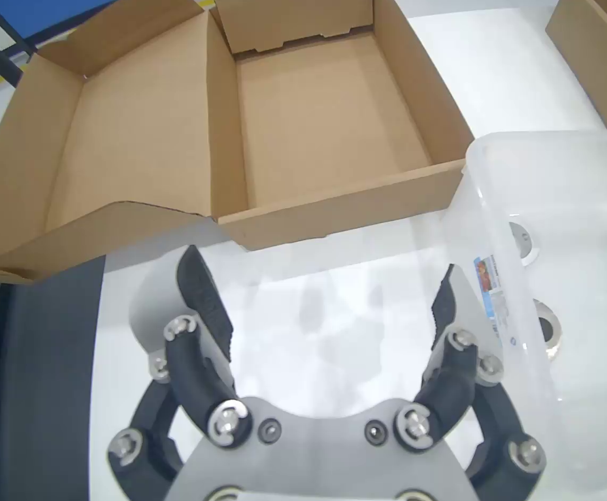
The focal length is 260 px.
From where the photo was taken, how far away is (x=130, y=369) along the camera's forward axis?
0.812 feet

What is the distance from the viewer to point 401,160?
268 mm

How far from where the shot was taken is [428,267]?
22.8 centimetres

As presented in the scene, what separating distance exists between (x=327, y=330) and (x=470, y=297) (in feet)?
0.490

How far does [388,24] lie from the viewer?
0.286 metres

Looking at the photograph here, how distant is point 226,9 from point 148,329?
1.338 ft

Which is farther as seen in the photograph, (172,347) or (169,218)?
(169,218)

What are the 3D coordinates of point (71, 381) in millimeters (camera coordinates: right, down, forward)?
(-259, 146, 278)

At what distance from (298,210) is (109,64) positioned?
0.356 m

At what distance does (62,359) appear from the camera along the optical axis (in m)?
0.290

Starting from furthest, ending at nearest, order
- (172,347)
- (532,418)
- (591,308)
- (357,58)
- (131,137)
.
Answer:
(357,58) > (131,137) > (591,308) > (532,418) > (172,347)

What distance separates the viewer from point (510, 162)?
7.10 inches

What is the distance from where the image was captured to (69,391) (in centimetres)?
27.4

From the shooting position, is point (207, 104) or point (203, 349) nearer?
point (203, 349)

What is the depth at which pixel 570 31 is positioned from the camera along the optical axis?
0.265m

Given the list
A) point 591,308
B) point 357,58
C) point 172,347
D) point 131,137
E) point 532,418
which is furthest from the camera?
point 357,58

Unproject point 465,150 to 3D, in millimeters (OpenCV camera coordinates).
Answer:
(135, -84, 204)

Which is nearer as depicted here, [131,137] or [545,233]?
[545,233]

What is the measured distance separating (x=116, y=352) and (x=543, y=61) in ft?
1.993

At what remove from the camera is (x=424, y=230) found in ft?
0.787

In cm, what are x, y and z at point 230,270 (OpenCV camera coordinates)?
(-7.5, 2.0, 26.3)

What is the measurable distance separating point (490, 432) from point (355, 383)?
15.1 cm

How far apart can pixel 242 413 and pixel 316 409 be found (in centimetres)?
17.5
